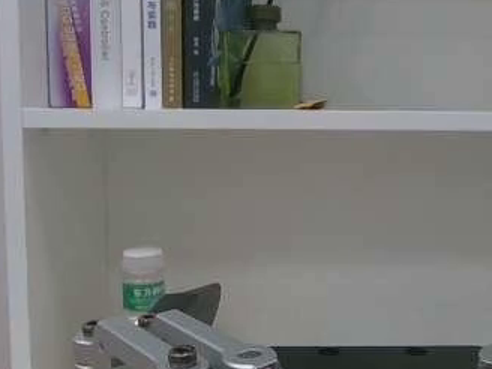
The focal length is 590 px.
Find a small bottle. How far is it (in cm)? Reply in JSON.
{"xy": [141, 263], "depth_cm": 57.4}
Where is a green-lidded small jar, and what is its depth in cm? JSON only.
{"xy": [258, 54], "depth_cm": 66.0}
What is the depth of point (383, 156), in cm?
79.7
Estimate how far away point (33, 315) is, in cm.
56.0
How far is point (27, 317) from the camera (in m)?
0.549
